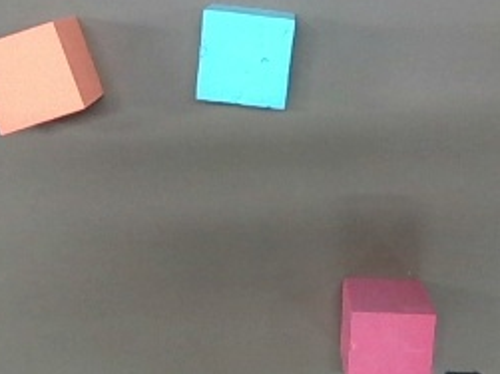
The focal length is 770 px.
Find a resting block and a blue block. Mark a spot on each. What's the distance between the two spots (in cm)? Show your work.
Resting block: pixel (387, 313), depth ≈ 52.8 cm
Blue block: pixel (246, 44), depth ≈ 49.5 cm
Offset in the image plane ≈ 20.6 cm
Depth offset = 52.8 - 49.5 = 3.3 cm
Total distance = √(offset in the image plane² + depth offset²) = √(20.6² + 3.3²) = 20.9 cm
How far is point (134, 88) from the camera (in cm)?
55.9
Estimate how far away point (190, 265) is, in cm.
58.4
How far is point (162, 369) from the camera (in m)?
0.60
